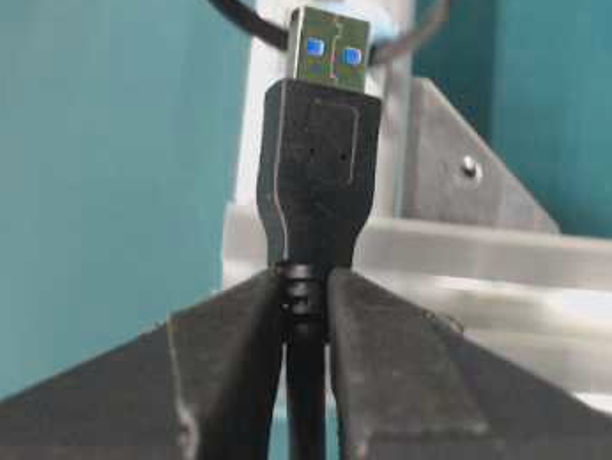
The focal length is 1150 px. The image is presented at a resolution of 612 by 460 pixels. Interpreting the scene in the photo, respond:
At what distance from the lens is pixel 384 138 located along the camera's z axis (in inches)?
8.46

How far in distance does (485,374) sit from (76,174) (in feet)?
0.498

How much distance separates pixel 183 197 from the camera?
24.0cm

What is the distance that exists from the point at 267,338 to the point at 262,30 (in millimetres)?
87

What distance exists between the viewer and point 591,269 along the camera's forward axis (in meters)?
0.208

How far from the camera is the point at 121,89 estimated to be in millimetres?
247

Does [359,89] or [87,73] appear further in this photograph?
[87,73]

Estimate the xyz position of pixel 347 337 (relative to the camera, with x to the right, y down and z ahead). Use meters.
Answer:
(0.004, 0.012, 0.124)

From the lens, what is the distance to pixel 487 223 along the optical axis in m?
0.216

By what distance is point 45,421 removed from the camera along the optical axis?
3.73 inches

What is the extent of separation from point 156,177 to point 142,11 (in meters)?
0.039

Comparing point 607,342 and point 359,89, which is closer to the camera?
point 359,89

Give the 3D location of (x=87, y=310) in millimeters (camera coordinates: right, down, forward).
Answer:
(-44, 16, 231)

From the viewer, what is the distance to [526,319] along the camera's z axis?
20.8 cm

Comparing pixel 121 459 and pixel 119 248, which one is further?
pixel 119 248

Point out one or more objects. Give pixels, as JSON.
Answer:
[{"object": "wire", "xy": [321, 168]}]

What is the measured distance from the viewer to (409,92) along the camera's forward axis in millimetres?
223

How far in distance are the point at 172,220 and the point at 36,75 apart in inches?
1.74
